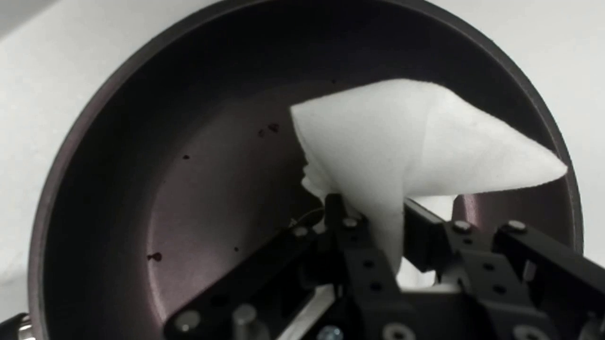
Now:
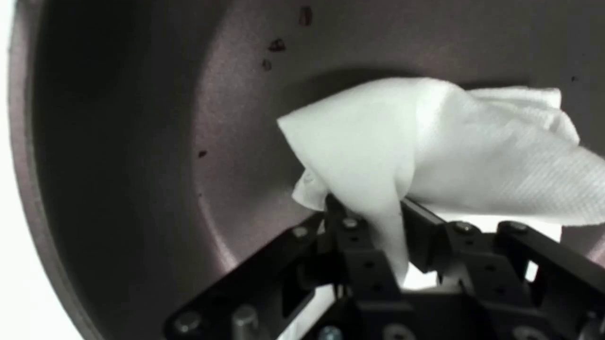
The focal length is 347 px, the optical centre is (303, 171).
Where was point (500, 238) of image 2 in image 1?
on the gripper
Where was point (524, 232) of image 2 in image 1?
on the gripper
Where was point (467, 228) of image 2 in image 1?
on the gripper
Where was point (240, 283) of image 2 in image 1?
on the gripper
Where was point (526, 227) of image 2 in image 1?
moved
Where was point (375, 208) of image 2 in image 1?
moved
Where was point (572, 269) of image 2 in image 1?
on the gripper
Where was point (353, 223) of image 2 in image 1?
on the gripper
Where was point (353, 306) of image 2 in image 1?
on the gripper
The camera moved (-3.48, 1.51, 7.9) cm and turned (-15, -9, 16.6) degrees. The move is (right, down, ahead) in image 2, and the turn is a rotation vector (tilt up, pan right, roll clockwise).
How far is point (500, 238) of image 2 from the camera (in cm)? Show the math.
Match in image 1: it moves with the camera, so can't triangulate
Depth ≈ 12.1 cm
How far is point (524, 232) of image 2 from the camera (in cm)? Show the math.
Match in image 1: it moves with the camera, so can't triangulate
Depth ≈ 12.1 cm
